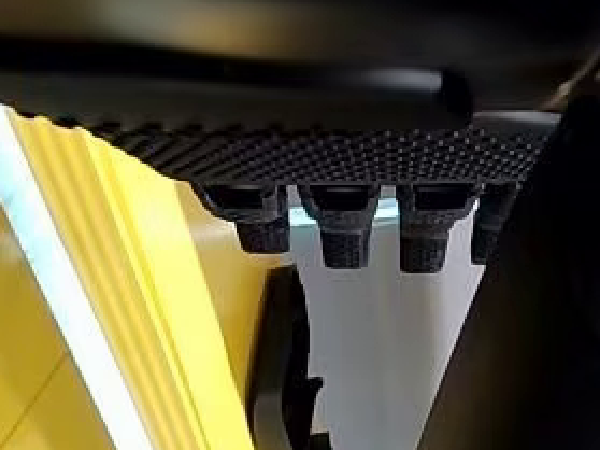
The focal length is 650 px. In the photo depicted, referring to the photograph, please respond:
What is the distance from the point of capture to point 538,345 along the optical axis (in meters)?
0.05

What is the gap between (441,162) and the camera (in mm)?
93

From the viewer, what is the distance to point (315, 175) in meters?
0.10

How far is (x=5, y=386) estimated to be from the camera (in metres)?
0.92

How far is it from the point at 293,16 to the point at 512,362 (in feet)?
0.12

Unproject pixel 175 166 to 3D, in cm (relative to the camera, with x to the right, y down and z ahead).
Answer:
(-1.8, -0.9, 10.5)

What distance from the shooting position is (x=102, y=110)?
77mm

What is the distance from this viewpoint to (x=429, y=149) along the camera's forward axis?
0.09m

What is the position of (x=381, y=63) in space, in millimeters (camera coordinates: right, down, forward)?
(7, -14, 59)

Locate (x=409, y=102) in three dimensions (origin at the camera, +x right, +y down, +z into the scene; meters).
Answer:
(0.011, -0.012, 0.065)

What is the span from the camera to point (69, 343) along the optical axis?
1077mm

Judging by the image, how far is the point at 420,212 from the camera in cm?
13.0

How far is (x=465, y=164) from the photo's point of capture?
95 millimetres
